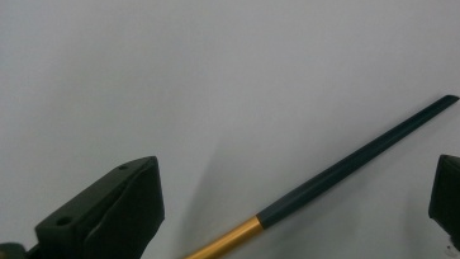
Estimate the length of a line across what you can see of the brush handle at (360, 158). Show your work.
Physical size ≈ 11.0 cm
Edge pixels: (260, 221), (458, 97)
Size in the image = sqrt((458 - 260)^2 + (221 - 97)^2) = 234 px
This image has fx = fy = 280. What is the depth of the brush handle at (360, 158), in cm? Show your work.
Depth = focal length * physical size / size in the image = 280 * 11.0 / 234 = 13.2 cm
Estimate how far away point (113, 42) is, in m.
0.140
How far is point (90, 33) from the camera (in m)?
0.141
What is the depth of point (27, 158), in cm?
12.9
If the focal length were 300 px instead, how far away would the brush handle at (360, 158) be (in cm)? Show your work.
Depth = focal length * physical size / size in the image = 300 * 11.0 / 234 = 14.1 cm
